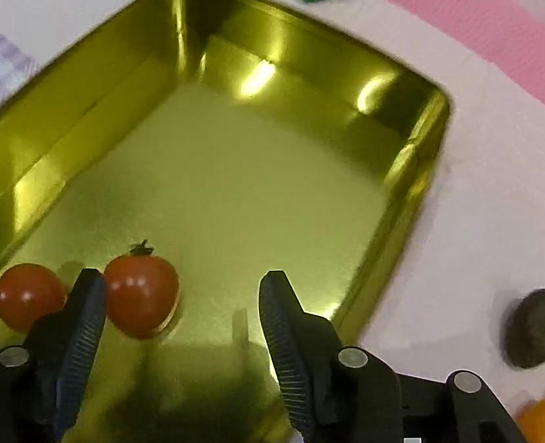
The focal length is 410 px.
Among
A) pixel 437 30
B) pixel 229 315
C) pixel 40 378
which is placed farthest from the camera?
pixel 437 30

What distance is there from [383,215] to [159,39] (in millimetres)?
168

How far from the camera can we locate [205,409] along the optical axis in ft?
0.517

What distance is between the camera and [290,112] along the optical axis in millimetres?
224

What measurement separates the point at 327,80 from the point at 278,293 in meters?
0.156

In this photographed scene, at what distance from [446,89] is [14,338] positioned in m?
0.299

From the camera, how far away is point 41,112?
0.173m

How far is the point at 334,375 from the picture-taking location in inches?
3.25

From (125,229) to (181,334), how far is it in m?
0.057

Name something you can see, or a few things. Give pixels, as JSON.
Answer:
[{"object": "dark fruit", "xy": [538, 328]}, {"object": "gold tray", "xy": [409, 183]}]

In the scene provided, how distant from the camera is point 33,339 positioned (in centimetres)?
7.7

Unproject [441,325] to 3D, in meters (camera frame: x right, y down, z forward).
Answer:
(0.086, 0.052, 0.187)

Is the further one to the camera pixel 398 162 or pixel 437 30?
pixel 437 30

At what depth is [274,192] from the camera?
0.666ft

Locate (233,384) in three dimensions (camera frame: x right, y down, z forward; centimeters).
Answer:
(-1.4, 7.0, 16.4)

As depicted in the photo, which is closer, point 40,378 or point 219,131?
point 40,378

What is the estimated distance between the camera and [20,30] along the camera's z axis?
9.21 inches

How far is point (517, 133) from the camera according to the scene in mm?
250
